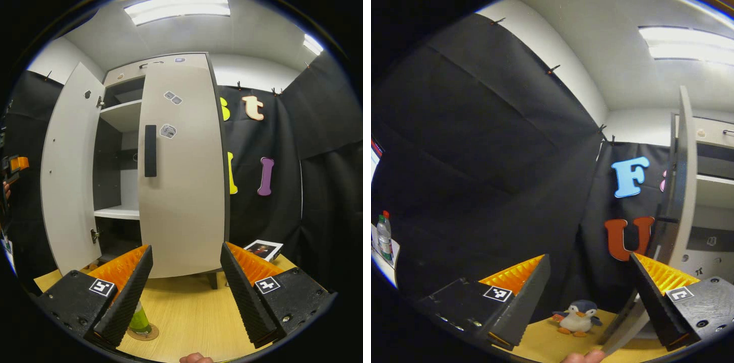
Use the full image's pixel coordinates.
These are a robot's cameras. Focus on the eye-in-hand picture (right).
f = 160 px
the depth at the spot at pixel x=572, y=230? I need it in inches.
42.9 inches
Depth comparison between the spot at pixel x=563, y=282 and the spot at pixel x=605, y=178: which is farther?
The spot at pixel x=605, y=178
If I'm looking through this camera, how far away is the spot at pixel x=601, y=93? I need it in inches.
80.9 inches
